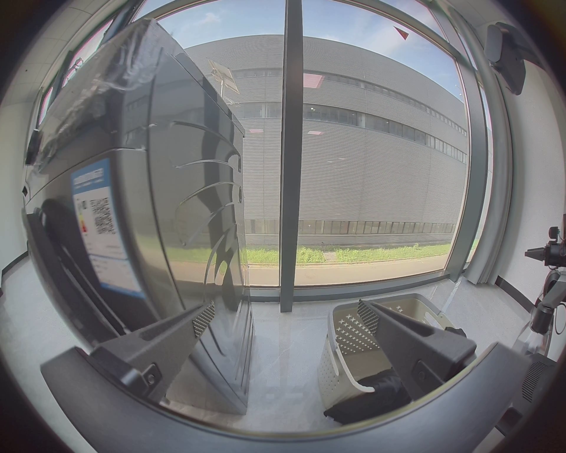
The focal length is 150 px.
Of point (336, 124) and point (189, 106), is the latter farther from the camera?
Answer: no
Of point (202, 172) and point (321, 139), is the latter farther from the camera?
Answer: yes
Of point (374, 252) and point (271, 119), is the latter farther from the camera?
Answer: no
